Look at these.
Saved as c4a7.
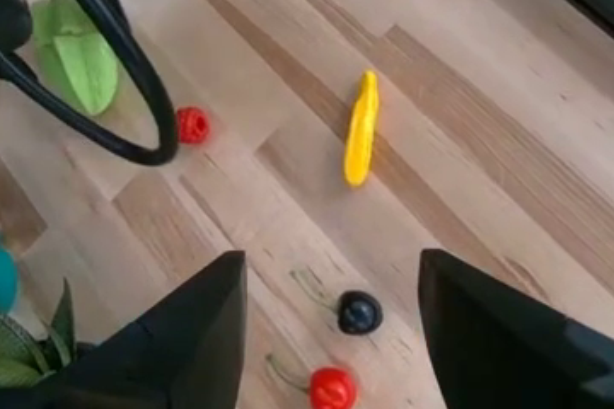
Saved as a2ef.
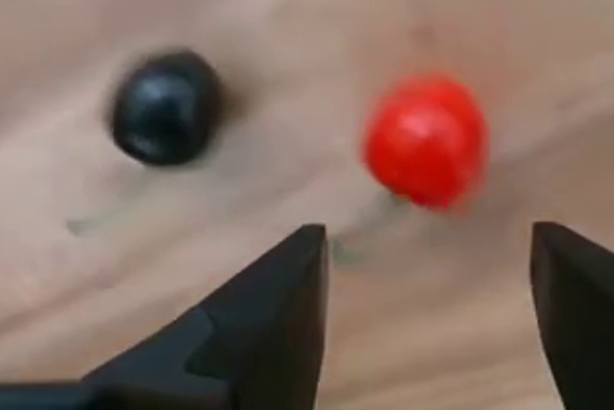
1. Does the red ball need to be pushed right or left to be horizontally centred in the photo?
Left.
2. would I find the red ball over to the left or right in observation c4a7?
Left.
